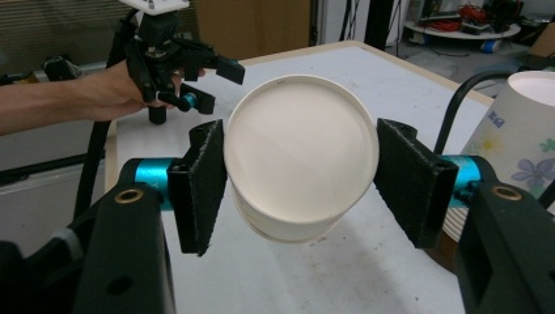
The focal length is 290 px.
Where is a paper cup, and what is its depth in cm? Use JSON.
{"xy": [301, 148], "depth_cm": 9.8}
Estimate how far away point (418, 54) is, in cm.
251.0
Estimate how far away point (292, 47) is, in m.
2.035
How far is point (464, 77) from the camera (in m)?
2.105
